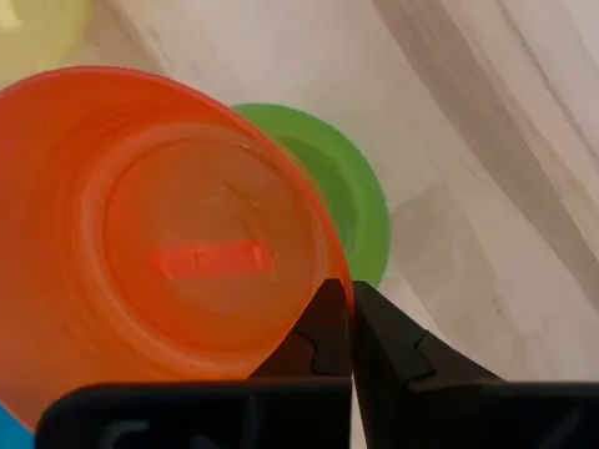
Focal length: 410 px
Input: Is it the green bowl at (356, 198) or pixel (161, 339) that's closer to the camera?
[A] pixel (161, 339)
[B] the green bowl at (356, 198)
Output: A
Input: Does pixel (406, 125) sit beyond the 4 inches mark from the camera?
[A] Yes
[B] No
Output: A
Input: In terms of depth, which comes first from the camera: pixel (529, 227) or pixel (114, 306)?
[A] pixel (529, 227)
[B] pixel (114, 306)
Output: B
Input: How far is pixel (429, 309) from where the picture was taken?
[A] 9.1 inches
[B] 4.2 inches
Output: A
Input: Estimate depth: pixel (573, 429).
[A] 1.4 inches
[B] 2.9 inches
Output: A
